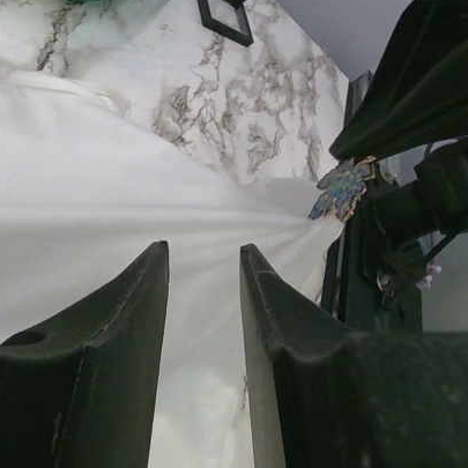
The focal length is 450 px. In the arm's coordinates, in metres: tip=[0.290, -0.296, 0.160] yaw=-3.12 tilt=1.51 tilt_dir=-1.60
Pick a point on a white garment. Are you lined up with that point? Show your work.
White garment: pixel (13, 197)
Going straight down, the gripper lands at: (49, 351)
Error right in the picture ≈ -0.041 m
Error up in the picture ≈ 0.080 m
Picture right, in the arm's axes = (cos(yaw), sin(yaw)) = (cos(-3.12), sin(-3.12)) = (-1.000, -0.022)
Picture up, in the arm's axes = (-sin(yaw), cos(yaw)) = (0.022, -1.000)
Move = error right × picture right + error up × picture up = -0.041 × (-1.000, -0.022) + 0.080 × (0.022, -1.000) = (0.043, -0.079) m
New position = tip + move = (0.290, -0.296) + (0.043, -0.079) = (0.333, -0.375) m
Distance to move = √(0.043² + (-0.079)²) = 0.090 m
Lined up (within 0.02 m)? 0.090 ≥ 0.02, so no
